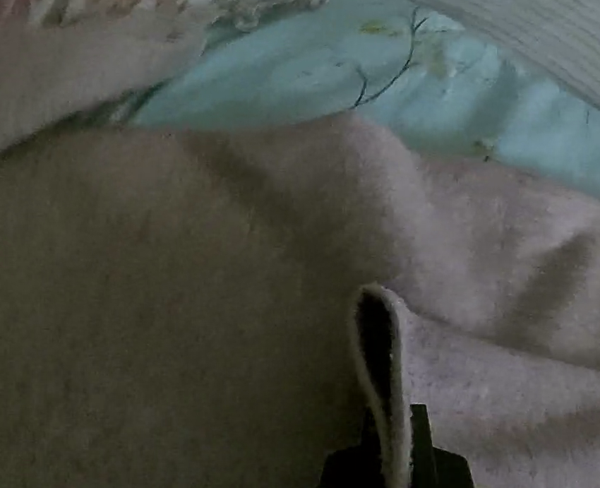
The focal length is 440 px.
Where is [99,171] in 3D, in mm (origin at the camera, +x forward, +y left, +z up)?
(168, 85, 32)

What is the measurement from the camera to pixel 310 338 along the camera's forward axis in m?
0.14

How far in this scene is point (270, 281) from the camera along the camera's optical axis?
5.84 inches

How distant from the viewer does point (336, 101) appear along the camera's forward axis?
0.710 ft

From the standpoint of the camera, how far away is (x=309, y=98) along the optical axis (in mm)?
214

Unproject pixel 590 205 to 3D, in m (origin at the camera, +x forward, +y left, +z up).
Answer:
(0.201, -0.157, 0.026)

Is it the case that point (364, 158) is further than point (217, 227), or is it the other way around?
point (364, 158)

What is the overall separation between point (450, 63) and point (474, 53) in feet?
0.12

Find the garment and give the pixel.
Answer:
(382, 365)

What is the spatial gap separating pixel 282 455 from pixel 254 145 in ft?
0.41

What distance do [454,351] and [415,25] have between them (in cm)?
24.6

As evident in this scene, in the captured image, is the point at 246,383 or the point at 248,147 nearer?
the point at 246,383

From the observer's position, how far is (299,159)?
0.18 meters

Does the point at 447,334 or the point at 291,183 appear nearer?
the point at 447,334

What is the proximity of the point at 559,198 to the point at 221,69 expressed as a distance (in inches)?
7.48

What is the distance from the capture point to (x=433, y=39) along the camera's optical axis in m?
0.28

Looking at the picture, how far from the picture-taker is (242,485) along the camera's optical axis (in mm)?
106

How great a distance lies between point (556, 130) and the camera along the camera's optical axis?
0.25 meters
